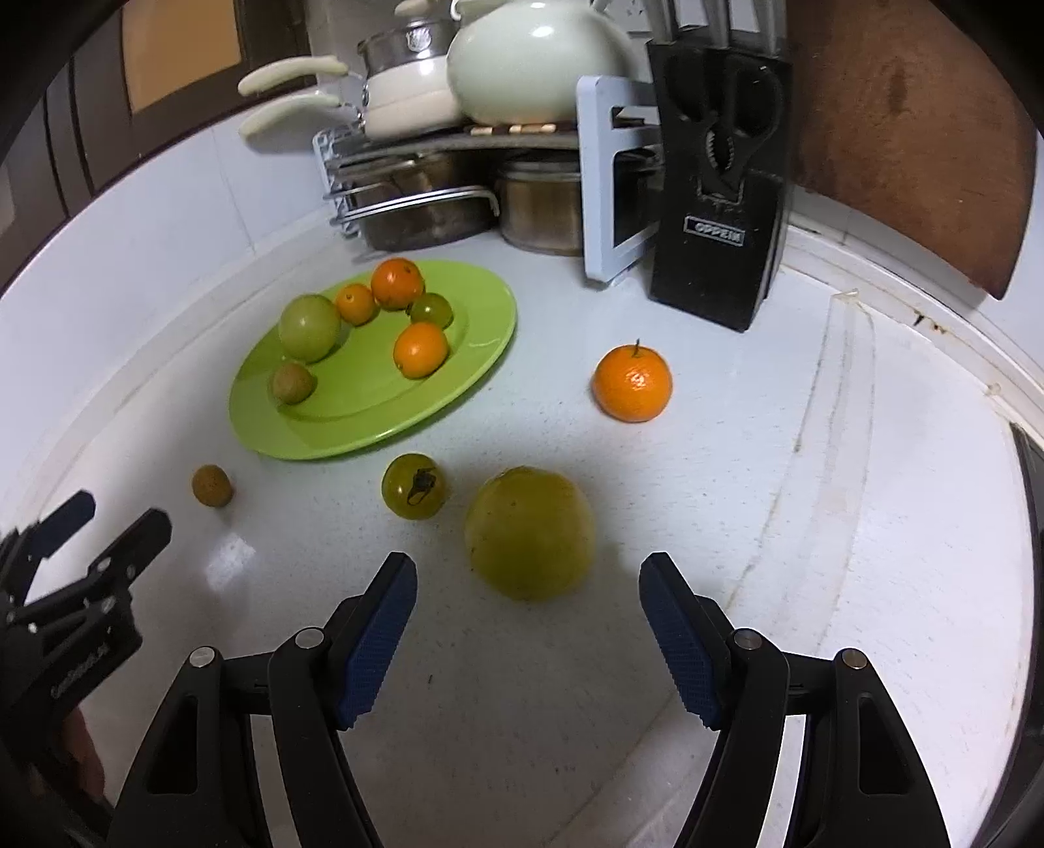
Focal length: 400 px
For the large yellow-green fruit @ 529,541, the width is 4cm.
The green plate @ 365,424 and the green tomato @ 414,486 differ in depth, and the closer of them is the green tomato.
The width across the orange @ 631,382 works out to 4cm.
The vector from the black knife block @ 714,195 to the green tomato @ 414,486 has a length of 25cm.
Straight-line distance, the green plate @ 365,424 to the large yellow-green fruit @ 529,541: 13cm.
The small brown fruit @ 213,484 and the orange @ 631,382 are 24cm apart.
